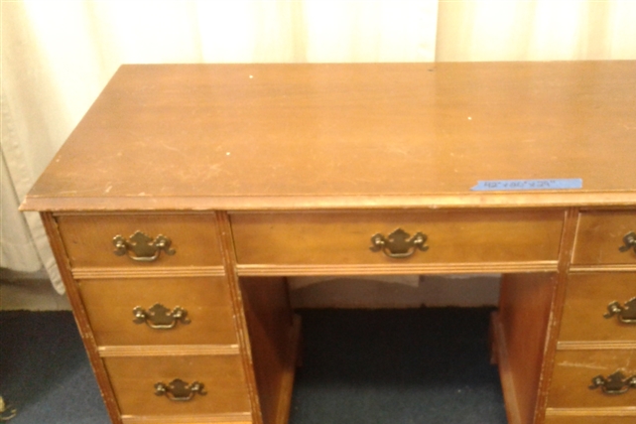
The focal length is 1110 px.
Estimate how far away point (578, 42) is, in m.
2.034
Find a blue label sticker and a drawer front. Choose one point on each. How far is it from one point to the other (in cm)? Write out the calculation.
Blue label sticker: at (529, 185), depth ≈ 160.8 cm
Drawer front: at (367, 225), depth ≈ 163.2 cm
Offset in the image plane ≈ 24.2 cm
Depth offset = 163.2 - 160.8 = 2.4 cm
Distance = √(offset in the image plane² + depth offset²) = √(24.2² + 2.4²) = 24.3 cm
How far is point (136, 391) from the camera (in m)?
1.823
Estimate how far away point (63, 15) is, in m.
2.001
